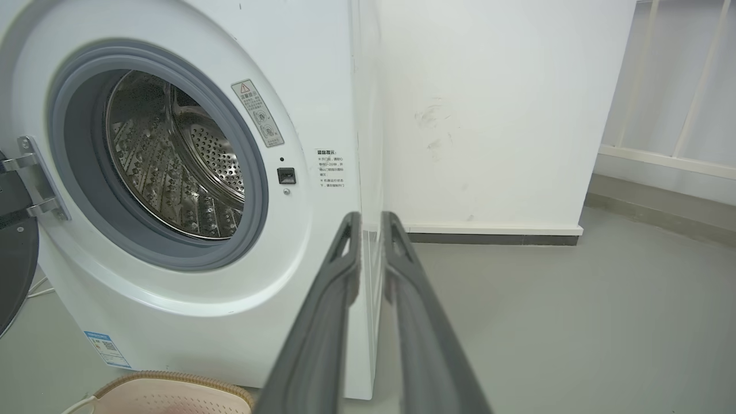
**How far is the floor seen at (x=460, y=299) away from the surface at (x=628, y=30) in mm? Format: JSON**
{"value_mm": 861}

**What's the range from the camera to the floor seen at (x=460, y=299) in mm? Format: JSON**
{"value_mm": 813}

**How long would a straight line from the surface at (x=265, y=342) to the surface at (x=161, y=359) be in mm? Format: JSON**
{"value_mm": 268}

